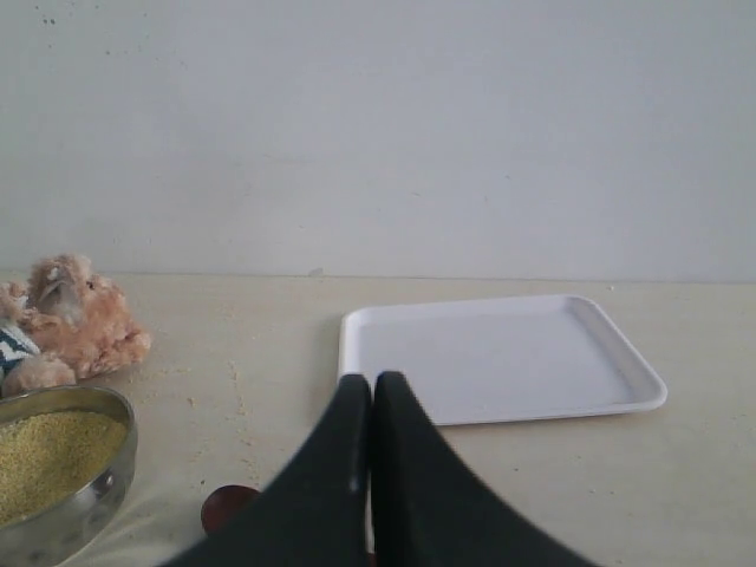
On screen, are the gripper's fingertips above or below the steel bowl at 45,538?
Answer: Above
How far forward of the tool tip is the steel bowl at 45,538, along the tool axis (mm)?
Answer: 147 mm
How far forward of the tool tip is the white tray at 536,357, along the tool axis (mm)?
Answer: 367 mm
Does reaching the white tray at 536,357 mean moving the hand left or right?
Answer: Right
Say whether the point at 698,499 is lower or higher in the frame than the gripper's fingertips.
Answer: Lower
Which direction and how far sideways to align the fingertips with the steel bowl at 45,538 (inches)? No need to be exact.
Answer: 7 in left
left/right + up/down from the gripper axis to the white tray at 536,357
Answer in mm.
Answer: 152 mm right and 199 mm down
